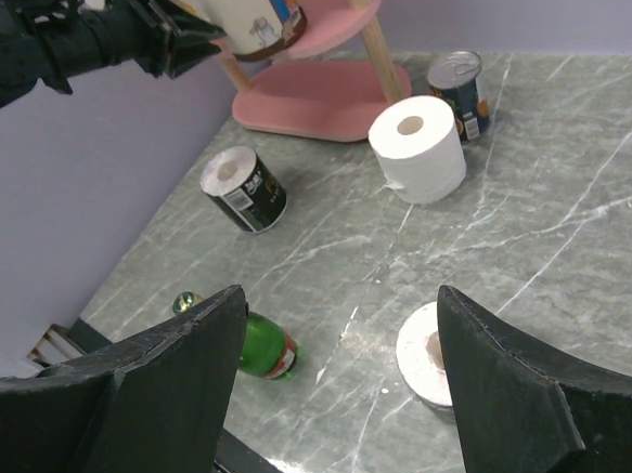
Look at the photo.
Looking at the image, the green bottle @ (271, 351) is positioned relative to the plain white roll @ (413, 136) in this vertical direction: down.
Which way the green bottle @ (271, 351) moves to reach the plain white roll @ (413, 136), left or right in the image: right.
